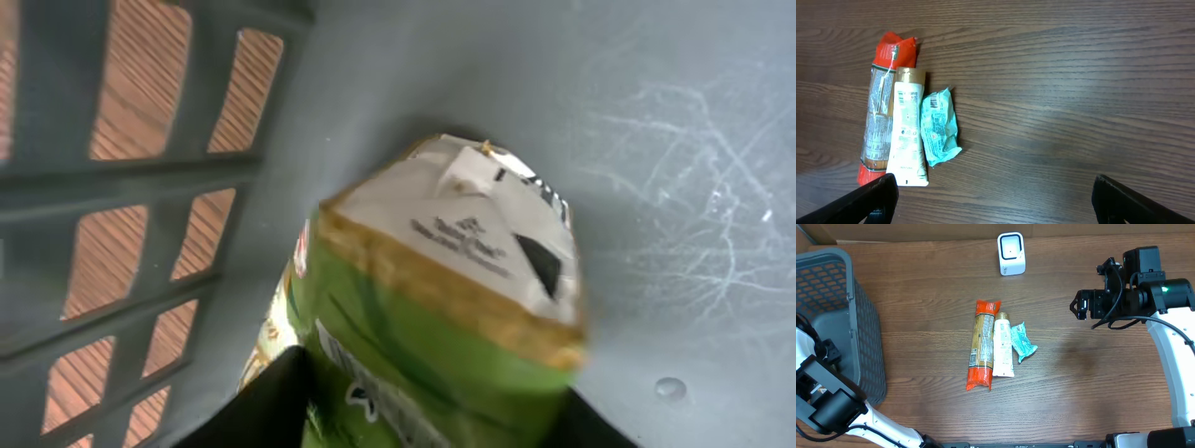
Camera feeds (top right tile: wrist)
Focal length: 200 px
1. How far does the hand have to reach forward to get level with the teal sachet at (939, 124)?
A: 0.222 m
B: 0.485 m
A
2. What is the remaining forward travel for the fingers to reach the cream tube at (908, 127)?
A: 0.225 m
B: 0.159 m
A
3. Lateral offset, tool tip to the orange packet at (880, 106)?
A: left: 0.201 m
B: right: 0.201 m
A
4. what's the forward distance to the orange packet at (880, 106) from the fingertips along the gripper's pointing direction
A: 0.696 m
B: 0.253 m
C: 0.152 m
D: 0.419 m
B
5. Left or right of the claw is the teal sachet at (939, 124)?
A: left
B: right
A
